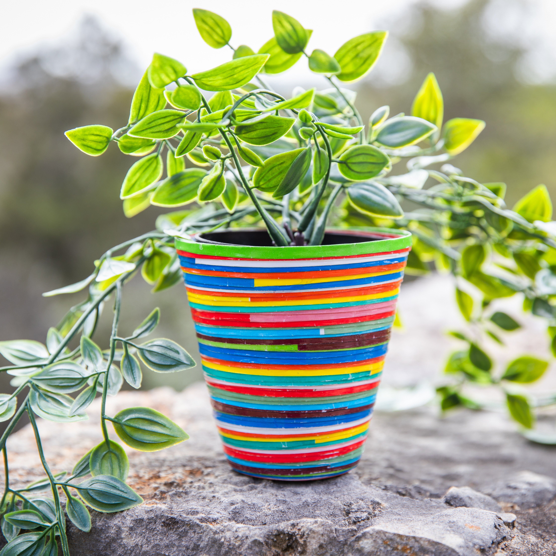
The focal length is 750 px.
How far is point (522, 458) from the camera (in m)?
0.566
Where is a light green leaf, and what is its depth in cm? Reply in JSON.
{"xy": [147, 429], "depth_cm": 41.3}
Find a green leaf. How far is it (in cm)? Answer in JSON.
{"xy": [231, 73], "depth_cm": 37.1}
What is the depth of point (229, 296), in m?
0.422
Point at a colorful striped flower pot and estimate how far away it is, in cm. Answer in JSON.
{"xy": [293, 344], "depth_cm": 42.0}
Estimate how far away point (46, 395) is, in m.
0.407
